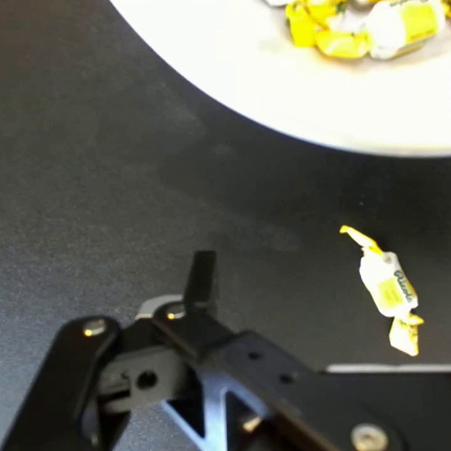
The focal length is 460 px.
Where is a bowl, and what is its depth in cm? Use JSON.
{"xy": [388, 119], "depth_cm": 10.6}
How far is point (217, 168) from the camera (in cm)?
18.1
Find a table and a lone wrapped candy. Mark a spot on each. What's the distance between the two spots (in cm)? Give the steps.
Table: pixel (44, 220), depth ≈ 19.4 cm
Lone wrapped candy: pixel (389, 284), depth ≈ 17.0 cm
Offset across the image ≈ 14.1 cm
Depth offset = 19.4 - 17.0 = 2.4 cm
Total distance = √(offset across the image² + depth offset²) = √(14.1² + 2.4²) = 14.3 cm
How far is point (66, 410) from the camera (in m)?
0.083
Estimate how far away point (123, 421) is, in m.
0.111
